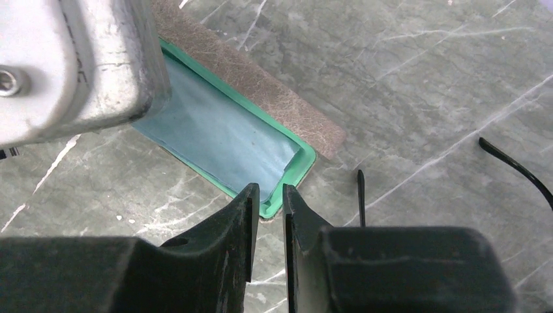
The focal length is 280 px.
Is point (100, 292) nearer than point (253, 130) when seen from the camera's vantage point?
Yes

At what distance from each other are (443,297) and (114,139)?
0.25m

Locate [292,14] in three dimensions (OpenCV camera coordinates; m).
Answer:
(0.009, -0.112, 0.224)

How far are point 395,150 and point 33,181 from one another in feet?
0.97

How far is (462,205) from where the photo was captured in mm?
219

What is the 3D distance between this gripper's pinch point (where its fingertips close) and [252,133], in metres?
0.08

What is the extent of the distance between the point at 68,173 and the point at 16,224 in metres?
0.06

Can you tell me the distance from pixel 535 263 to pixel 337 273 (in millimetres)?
276

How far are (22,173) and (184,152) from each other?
144mm

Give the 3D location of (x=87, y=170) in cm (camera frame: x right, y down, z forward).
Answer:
(-16.0, 1.3, 23.0)

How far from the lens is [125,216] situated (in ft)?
0.75

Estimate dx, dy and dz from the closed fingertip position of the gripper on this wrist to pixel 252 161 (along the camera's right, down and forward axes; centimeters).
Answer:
(-1.7, -1.4, 7.1)

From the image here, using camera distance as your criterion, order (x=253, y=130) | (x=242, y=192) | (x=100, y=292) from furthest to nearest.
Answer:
(x=253, y=130), (x=242, y=192), (x=100, y=292)

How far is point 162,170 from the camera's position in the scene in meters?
0.23

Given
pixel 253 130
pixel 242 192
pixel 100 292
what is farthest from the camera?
pixel 253 130

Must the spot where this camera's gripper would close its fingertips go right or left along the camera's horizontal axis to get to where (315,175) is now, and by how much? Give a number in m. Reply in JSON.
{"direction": "right", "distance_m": 0.032}

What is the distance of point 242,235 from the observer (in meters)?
0.09

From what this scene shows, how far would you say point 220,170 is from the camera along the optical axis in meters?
0.21

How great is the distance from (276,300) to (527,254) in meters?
0.20

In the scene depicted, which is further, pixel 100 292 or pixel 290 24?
pixel 290 24

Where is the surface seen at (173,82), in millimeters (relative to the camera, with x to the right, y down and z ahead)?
(-85, -57, 221)

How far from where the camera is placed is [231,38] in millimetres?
226

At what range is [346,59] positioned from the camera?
0.729 feet

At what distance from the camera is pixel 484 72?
0.715 ft

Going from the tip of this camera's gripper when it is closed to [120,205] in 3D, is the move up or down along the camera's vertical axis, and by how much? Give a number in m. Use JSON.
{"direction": "down", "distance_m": 0.023}

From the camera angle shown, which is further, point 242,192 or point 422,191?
point 422,191

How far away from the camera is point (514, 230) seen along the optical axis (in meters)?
0.22
